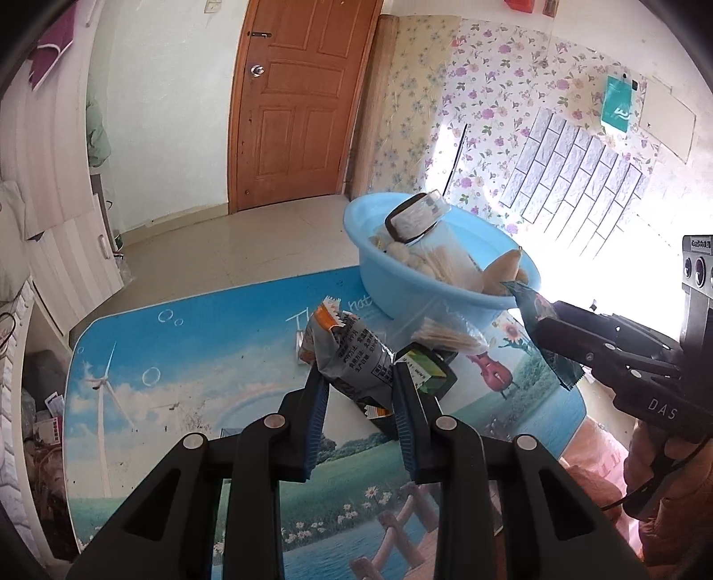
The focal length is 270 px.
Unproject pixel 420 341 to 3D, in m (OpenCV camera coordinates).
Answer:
(0.061, 0.042, 0.262)

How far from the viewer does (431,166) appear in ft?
4.81

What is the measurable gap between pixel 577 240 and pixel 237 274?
1601 mm

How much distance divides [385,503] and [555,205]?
139.7 centimetres

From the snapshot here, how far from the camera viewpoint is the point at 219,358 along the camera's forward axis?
0.23m

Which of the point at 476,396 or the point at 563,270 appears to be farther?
the point at 563,270

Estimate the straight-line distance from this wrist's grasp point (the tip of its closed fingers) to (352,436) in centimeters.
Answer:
10.6

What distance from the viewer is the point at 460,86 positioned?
1096 millimetres

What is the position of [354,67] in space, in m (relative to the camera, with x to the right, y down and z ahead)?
(-0.028, -1.509, 1.318)

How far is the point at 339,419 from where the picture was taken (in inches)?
8.39

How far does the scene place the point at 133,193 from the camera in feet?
3.24

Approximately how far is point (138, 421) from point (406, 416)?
22.7 cm

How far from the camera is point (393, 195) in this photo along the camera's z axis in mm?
383

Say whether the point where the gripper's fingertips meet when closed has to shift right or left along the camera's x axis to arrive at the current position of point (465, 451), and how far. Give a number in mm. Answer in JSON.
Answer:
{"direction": "right", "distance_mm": 31}

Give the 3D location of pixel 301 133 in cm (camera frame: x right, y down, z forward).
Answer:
(-35.3, -103.3, 146.7)

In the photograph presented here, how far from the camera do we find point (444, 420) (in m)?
0.08

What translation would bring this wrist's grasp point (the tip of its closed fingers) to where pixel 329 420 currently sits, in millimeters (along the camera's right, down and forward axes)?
(-24, 65, 80)

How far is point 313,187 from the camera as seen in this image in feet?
5.93

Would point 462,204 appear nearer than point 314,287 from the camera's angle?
No

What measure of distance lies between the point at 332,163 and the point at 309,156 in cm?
20.3

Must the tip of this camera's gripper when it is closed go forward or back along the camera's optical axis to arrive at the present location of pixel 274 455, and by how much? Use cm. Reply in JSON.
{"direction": "back", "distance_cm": 6.2}

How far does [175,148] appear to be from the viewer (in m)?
1.02

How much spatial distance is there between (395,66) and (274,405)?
1966mm

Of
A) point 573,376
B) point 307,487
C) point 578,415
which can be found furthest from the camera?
point 578,415

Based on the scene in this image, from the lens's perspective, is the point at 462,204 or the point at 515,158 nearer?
the point at 515,158

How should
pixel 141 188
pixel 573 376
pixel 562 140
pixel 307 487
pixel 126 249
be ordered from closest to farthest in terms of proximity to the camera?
1. pixel 573 376
2. pixel 307 487
3. pixel 562 140
4. pixel 141 188
5. pixel 126 249

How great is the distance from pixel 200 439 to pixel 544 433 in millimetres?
311
